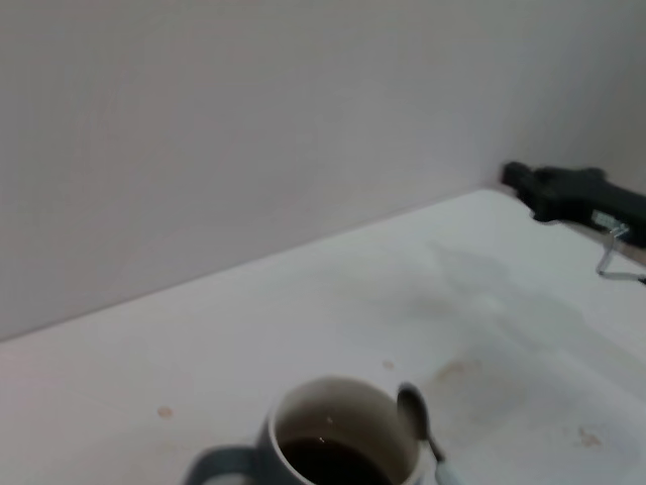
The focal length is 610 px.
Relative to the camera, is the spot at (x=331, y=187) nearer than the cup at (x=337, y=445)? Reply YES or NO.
NO.

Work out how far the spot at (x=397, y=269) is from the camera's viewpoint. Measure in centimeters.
60.9 cm.

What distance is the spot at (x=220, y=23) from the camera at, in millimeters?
424 mm.

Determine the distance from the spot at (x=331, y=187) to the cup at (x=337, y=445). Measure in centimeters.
28.8 cm.

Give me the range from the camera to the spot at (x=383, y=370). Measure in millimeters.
481 mm.

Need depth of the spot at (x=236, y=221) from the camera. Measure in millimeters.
533 mm.

